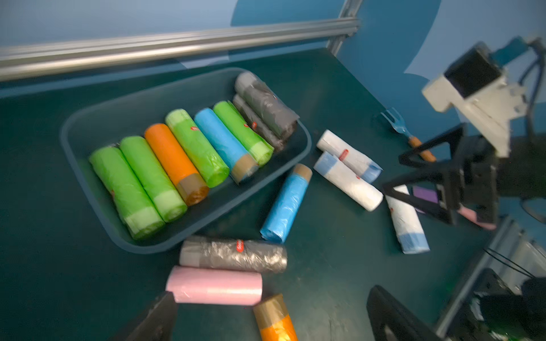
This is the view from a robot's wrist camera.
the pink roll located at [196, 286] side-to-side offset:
10 cm to the left.
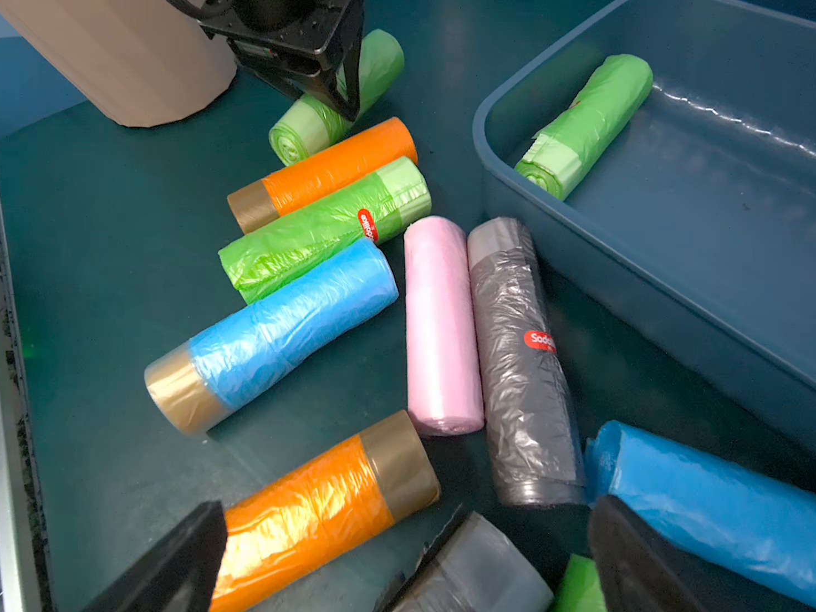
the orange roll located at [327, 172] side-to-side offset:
6 cm to the left.
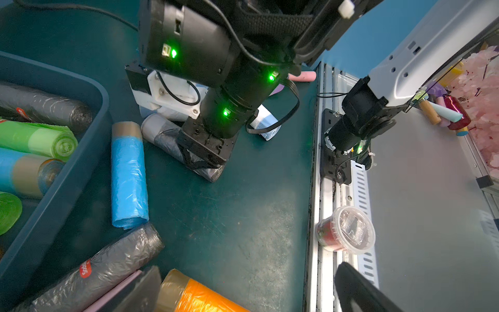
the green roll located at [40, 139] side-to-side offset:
27 cm to the left.
